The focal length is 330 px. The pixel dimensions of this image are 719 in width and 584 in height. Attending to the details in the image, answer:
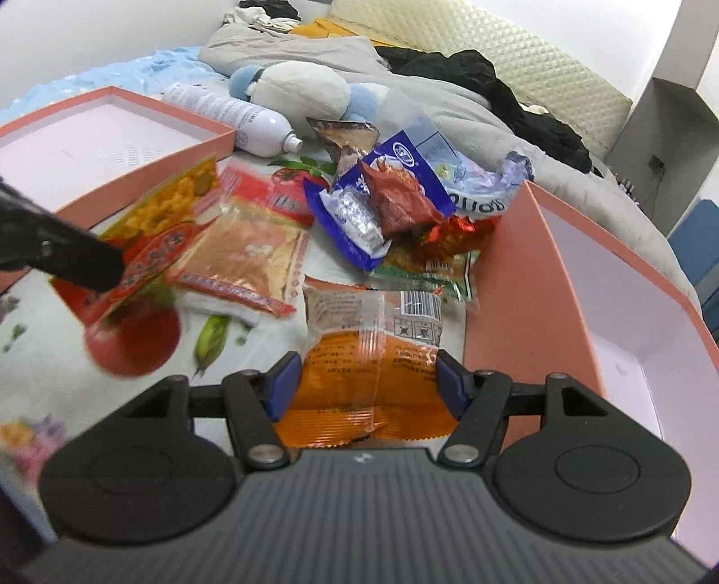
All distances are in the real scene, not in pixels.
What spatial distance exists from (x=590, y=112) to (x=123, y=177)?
2051 millimetres

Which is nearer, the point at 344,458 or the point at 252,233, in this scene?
the point at 344,458

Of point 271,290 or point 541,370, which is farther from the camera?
point 271,290

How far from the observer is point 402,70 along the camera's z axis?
0.807 meters

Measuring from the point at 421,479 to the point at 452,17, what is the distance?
1.994 meters

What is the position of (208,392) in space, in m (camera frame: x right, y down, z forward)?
(-0.044, 0.032, 0.083)

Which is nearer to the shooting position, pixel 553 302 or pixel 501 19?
pixel 553 302

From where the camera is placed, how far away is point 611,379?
29.4 cm

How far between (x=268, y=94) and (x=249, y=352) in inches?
13.01

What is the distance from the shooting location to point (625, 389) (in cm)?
28.9

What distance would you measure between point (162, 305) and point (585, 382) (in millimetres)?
241

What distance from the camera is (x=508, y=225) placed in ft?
0.919

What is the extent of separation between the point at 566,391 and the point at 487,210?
404 millimetres

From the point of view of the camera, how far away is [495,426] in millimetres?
66

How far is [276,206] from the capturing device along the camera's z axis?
30.9 cm

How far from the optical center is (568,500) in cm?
3.9

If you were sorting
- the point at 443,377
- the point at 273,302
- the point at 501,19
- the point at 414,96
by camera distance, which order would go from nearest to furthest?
the point at 443,377, the point at 273,302, the point at 414,96, the point at 501,19

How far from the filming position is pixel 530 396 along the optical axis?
84mm

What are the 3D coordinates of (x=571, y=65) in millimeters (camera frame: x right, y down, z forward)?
(1131, -1166, 1276)

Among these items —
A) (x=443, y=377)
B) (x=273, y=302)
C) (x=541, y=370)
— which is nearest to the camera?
(x=443, y=377)

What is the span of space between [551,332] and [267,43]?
953 millimetres

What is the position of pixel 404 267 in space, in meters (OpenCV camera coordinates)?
(0.035, -0.011, 0.291)

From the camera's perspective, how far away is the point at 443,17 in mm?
1356
